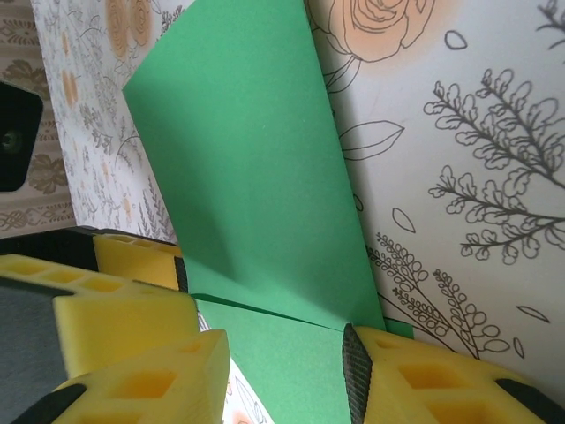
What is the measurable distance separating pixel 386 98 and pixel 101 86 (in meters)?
0.253

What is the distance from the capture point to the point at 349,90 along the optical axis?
0.082m

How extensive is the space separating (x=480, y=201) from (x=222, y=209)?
0.085 meters

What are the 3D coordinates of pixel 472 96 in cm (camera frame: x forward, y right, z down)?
(6.1, 3.4, -2.1)

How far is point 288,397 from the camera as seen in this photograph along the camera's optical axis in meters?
0.127

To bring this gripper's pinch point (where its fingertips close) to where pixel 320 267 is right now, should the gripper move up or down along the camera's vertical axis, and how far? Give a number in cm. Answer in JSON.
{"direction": "up", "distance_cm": 2.0}

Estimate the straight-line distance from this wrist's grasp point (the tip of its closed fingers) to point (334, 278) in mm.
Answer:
21

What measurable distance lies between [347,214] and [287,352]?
61mm

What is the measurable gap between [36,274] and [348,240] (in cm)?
9.3

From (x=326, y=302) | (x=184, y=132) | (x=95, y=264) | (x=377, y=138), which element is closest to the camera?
(x=377, y=138)

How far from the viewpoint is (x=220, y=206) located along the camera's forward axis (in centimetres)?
12.6

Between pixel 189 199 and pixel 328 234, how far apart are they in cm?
6.9

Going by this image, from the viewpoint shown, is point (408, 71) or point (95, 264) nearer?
point (408, 71)

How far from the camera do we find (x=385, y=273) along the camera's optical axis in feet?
0.280

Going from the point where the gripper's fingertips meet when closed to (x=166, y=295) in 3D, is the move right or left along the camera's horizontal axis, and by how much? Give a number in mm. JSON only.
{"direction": "left", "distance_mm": 38}

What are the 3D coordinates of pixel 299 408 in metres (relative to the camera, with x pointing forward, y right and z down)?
(0.123, 0.005, 0.071)

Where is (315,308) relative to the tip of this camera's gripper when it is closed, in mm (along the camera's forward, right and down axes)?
(12, 8, -6)

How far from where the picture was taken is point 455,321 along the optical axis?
7.3cm

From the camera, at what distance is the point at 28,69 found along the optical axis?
506 millimetres

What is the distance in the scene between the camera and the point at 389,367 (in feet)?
0.223

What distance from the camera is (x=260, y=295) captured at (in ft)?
0.407

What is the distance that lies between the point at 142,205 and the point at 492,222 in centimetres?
22.0

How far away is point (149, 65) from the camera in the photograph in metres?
0.136

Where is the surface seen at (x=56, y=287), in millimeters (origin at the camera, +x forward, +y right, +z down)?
(94, -63, 21)

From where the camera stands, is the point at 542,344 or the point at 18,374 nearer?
the point at 542,344

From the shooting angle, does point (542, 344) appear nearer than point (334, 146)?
Yes

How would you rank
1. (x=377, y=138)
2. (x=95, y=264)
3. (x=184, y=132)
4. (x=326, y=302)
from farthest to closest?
1. (x=95, y=264)
2. (x=184, y=132)
3. (x=326, y=302)
4. (x=377, y=138)
